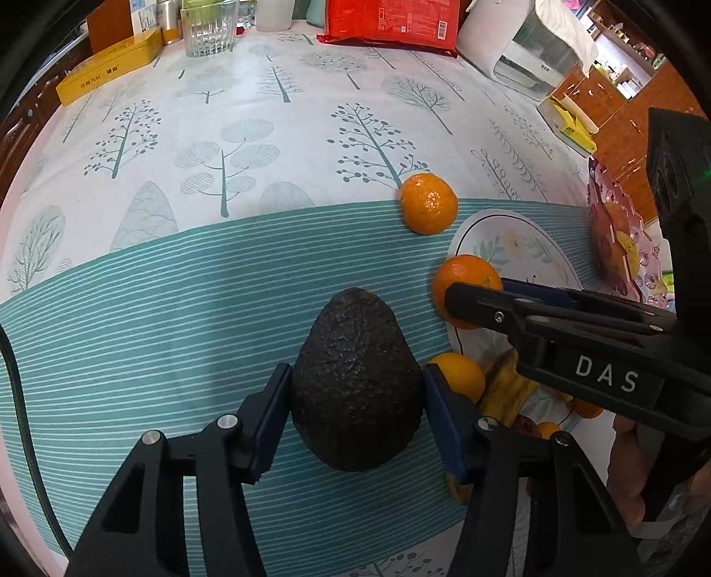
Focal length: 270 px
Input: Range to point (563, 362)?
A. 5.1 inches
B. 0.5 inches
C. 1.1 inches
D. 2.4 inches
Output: D. 2.4 inches
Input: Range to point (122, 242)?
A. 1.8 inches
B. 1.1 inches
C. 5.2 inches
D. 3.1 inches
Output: C. 5.2 inches
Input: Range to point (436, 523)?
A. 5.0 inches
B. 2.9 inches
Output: A. 5.0 inches
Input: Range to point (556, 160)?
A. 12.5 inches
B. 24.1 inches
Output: A. 12.5 inches
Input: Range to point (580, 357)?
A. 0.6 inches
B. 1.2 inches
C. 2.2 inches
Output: C. 2.2 inches
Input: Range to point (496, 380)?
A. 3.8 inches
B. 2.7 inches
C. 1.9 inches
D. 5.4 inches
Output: D. 5.4 inches
